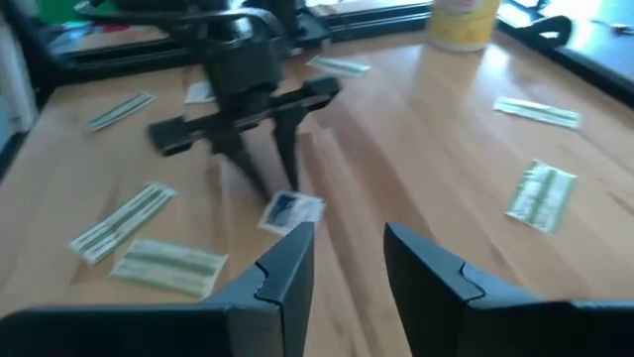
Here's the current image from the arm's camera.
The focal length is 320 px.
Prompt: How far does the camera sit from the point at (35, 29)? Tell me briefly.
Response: From the lens, the point at (35, 29) is about 43 cm away.

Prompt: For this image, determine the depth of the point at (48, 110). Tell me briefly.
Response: In camera coordinates, the point at (48, 110) has a depth of 43 cm.

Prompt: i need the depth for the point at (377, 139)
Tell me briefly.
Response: The point at (377, 139) appears at a camera distance of 37 cm.

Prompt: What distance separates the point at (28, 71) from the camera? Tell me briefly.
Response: In this image, the depth of the point at (28, 71) is roughly 44 cm.

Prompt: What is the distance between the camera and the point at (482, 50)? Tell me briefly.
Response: The distance from the camera to the point at (482, 50) is 51 cm.

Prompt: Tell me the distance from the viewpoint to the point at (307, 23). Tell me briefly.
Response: The depth of the point at (307, 23) is 54 cm.

